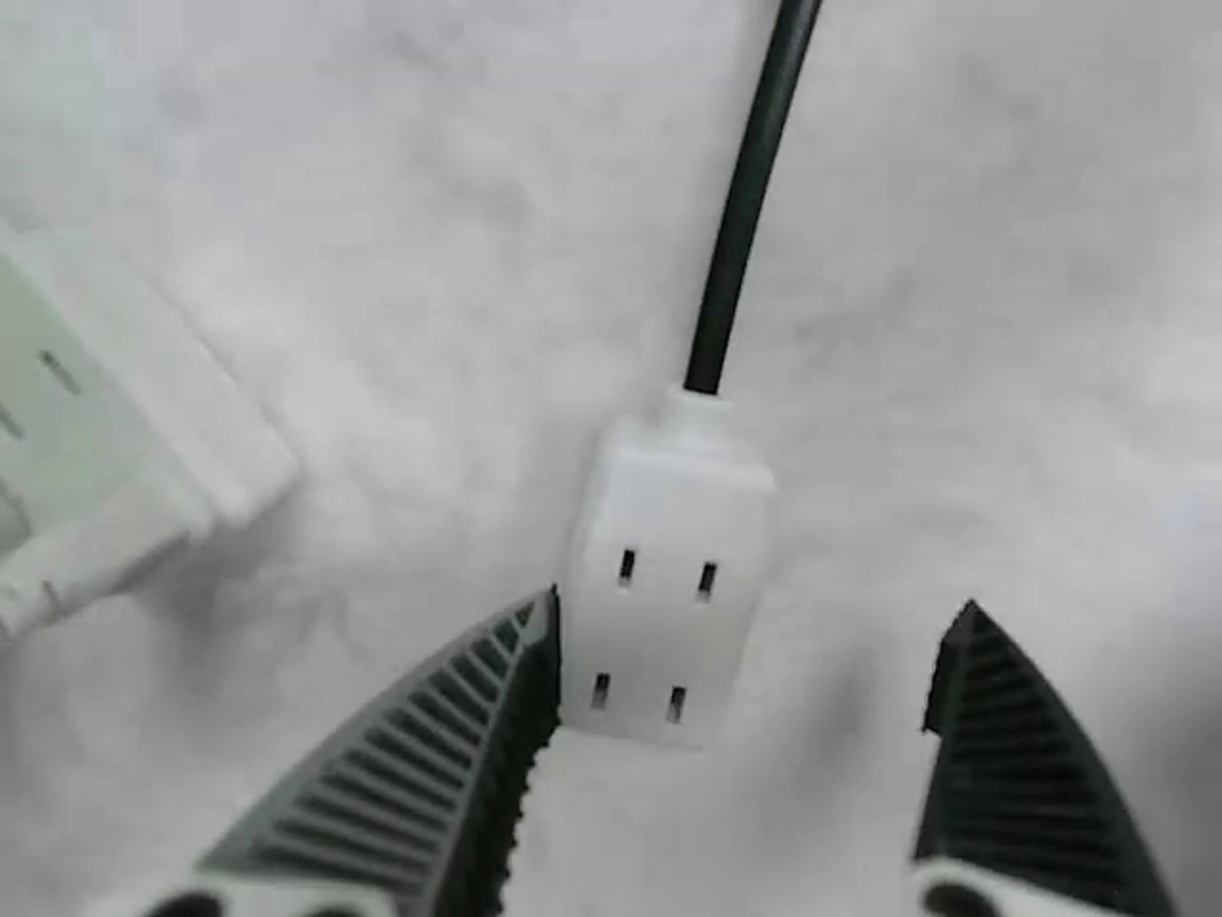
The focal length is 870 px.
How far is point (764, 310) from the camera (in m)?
0.125
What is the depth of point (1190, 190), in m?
0.117
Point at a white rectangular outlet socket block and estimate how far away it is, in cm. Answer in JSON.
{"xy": [673, 543], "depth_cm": 12.1}
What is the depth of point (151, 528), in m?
0.113
